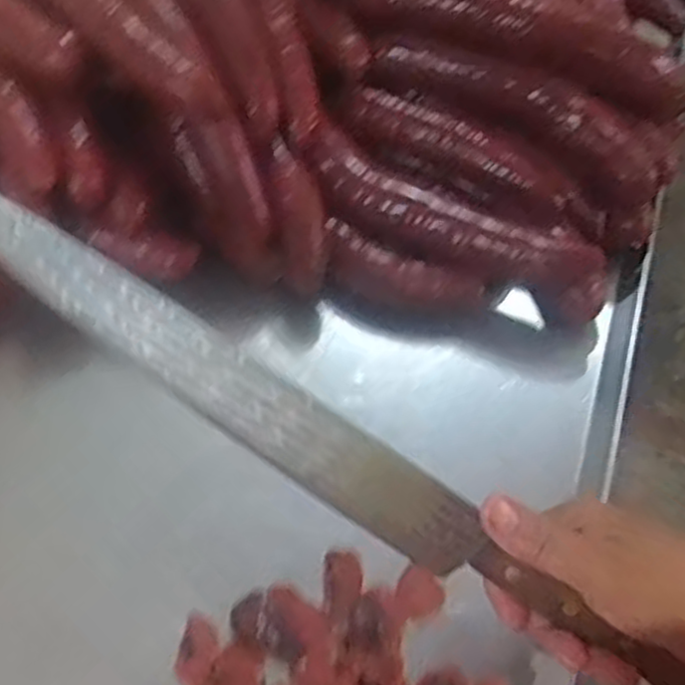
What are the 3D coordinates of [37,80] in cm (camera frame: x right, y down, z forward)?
(-19.7, -16.9, 48.6)

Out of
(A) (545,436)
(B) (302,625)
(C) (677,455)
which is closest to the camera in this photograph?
(B) (302,625)

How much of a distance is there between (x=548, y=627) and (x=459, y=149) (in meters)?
0.334

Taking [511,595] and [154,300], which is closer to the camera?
[154,300]

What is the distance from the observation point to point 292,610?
454 mm

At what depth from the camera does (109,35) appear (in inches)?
18.51

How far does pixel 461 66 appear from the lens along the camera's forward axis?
0.582 m

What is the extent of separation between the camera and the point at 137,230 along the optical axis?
1.721 ft

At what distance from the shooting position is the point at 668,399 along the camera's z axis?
1603mm

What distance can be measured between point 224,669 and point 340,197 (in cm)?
31.7

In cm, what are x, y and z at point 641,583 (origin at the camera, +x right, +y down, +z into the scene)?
(12.1, 9.8, 33.0)

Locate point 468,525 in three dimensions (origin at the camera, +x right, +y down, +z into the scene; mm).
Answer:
(55, 80, 351)

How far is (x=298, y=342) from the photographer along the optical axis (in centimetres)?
56.6

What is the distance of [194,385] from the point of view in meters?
0.340

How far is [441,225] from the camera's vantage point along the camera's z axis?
1.782 ft

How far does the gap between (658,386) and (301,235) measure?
127.9 cm

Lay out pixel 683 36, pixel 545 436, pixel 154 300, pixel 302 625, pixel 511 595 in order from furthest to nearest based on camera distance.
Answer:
pixel 683 36
pixel 545 436
pixel 302 625
pixel 511 595
pixel 154 300

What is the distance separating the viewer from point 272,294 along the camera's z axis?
1.820ft

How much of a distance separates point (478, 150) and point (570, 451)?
0.218 metres

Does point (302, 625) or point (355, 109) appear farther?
point (355, 109)

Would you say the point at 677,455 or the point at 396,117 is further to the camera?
the point at 677,455

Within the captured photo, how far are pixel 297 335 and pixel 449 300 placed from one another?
0.368 ft

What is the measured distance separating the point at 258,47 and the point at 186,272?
16.1cm
